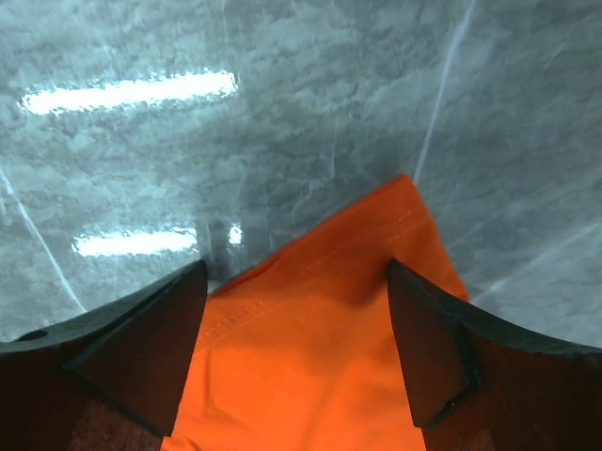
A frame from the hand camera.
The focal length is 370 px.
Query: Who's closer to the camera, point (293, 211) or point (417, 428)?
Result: Point (417, 428)
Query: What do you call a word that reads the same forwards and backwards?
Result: A word that reads the same both ways is called a palindrome.
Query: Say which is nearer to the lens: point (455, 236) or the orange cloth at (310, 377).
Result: Point (455, 236)
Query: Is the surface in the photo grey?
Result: Yes, it is grey.
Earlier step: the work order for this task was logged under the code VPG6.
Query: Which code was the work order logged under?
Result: The work order was logged under the code VPG6.
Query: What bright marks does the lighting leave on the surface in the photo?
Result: White glare reflections.
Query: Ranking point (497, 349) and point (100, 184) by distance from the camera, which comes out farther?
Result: Point (100, 184)
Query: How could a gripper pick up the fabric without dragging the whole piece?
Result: Pinch it gently and lift slowly.
